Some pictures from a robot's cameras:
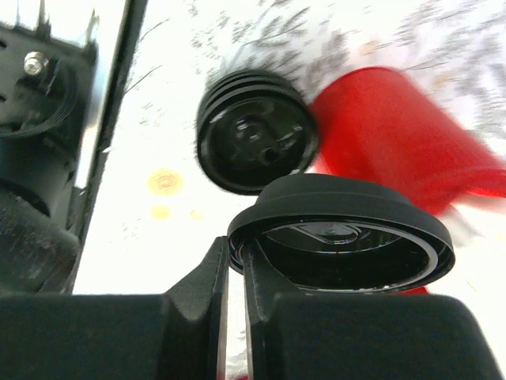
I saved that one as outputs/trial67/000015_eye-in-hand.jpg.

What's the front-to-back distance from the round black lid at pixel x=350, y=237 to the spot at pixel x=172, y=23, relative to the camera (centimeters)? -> 6.9 centimetres
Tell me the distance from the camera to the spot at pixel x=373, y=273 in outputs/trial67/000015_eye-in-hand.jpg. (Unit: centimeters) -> 16.0 centimetres
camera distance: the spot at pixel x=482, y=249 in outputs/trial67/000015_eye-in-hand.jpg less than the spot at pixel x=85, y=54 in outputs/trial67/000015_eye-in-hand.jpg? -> yes
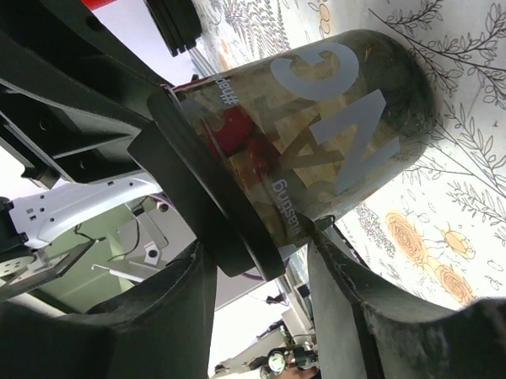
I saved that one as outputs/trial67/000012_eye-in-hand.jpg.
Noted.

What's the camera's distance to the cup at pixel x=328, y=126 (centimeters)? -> 12.3 centimetres
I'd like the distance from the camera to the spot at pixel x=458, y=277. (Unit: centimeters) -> 19.4 centimetres
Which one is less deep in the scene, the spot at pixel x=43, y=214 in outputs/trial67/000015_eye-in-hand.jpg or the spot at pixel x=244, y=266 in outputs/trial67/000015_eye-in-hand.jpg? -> the spot at pixel x=244, y=266 in outputs/trial67/000015_eye-in-hand.jpg
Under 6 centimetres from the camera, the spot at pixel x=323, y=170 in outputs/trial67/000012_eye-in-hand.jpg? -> no
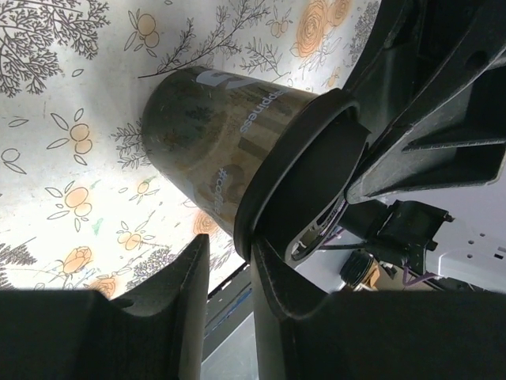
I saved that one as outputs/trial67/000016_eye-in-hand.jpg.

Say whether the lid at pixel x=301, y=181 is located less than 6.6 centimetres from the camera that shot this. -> no
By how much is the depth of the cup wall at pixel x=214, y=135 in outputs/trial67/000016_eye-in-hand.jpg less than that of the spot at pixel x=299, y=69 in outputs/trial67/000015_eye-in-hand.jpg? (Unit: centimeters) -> 11.4 centimetres
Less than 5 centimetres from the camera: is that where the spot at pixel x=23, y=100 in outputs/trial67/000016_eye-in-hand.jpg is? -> no
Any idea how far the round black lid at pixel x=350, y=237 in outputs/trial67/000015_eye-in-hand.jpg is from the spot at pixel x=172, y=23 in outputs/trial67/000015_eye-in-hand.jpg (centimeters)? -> 18.2 centimetres
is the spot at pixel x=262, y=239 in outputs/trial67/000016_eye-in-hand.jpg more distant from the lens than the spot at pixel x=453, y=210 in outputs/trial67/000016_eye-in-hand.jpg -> no
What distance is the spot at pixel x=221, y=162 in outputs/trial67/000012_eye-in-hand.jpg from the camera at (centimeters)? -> 11.4 centimetres
